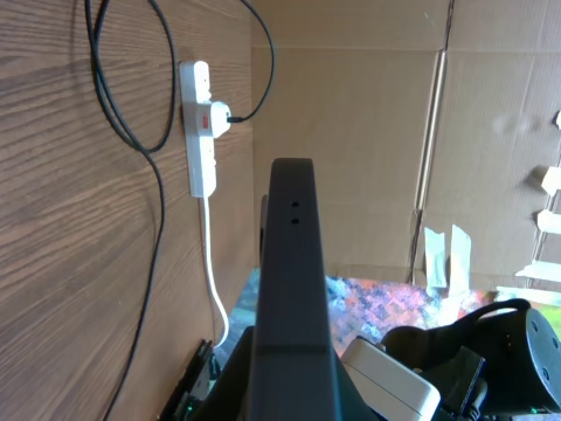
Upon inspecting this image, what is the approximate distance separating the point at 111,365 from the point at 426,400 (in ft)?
1.269

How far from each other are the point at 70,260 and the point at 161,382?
29.0cm

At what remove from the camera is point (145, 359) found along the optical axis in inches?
19.93

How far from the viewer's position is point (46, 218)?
32.2cm

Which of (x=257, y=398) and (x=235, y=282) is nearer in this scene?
(x=257, y=398)

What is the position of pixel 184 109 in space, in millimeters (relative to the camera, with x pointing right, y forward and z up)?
(-140, 557, 148)

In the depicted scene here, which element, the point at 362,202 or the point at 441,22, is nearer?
the point at 441,22

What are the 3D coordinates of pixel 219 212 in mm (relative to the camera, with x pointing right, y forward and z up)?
(-121, 757, -3)

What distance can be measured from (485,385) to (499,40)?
84.8 cm

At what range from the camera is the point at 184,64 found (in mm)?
539

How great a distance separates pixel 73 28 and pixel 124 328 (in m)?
0.319

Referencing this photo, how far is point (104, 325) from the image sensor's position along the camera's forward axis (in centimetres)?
41.2

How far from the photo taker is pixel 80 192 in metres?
0.361

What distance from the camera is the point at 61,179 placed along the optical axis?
33.6 centimetres

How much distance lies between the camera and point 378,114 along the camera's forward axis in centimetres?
90.9

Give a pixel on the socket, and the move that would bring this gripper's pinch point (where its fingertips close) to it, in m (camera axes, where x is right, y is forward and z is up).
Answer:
(198, 130), offset (-0.121, 0.461, 0.150)

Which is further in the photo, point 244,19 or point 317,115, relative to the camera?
point 317,115

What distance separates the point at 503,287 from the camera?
3.308 ft
